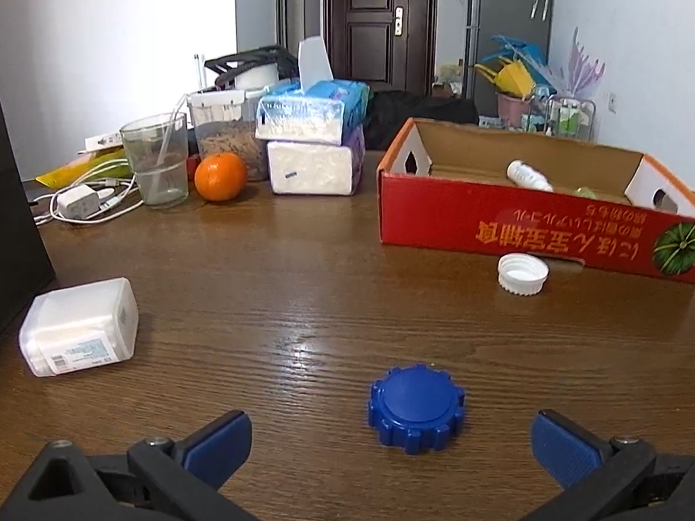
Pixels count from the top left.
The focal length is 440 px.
Someone behind the camera is looking at the small white bottle near 529,176. Which way should they turn their head to see the blue cap near 416,409, right or left?

Left

Seen by the camera, which item is not farther left, the blue cap near 416,409 or the white cap near 523,274?

The white cap

Stitching this image onto the left end of a panorama, would the small white bottle near 529,176 sit nearer the stitch line than the far edge?

Yes

Flicking between left and right images of a stereo camera here, which would appear to jump less: the blue cap near 416,409 or the white cap near 523,274?

The white cap

Would the white plastic case near 80,327 be in the half of this photo touching the neighbouring image if the neighbour went on the left?

Yes

